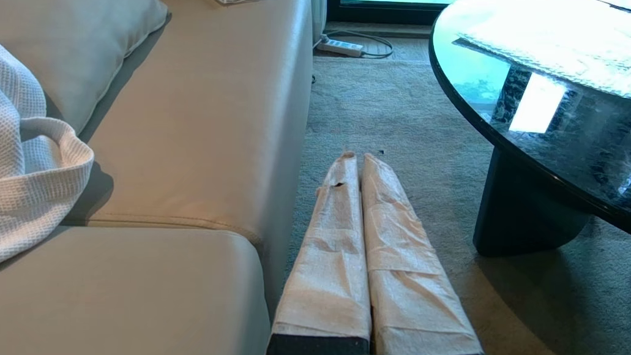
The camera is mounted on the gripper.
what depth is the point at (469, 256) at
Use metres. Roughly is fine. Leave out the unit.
0.91
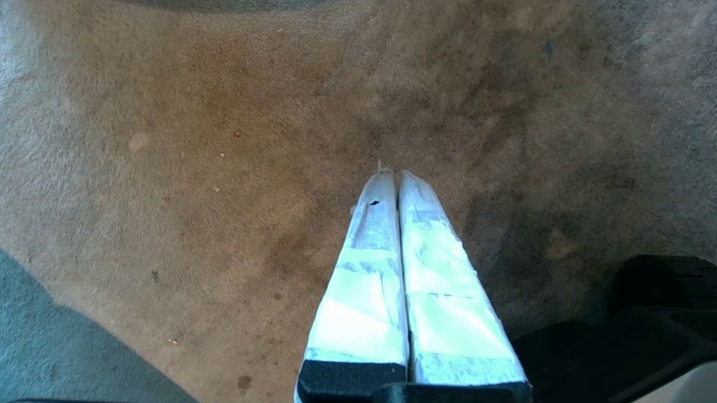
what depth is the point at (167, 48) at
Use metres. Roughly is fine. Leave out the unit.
0.49
